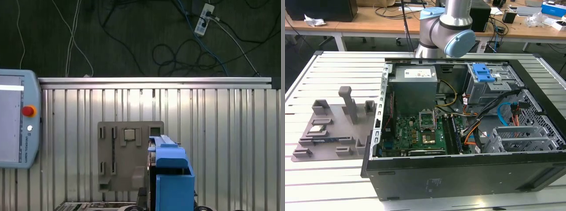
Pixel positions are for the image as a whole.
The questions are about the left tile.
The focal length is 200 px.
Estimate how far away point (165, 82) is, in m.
0.64
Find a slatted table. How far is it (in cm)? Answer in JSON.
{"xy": [223, 138], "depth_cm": 63.6}
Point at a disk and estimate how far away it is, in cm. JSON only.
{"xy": [173, 185], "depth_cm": 10.9}
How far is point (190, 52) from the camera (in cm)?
147.9
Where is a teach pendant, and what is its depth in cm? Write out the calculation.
Position in the image: (12, 118)
Edges: (16, 70), (16, 168)
Apparent size = 168 − 70 = 98 px
Physical size ≈ 29.5 cm
Distance from the camera = focal length × physical size / apparent size = 200 × 29.5 / 98 = 60.2 cm
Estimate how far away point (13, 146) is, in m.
0.59
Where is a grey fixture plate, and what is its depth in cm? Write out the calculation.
Position in the image: (125, 153)
Edges: (130, 121), (130, 191)
Apparent size = 191 − 121 = 70 px
Physical size ≈ 21.8 cm
Distance from the camera = focal length × physical size / apparent size = 200 × 21.8 / 70 = 62.3 cm
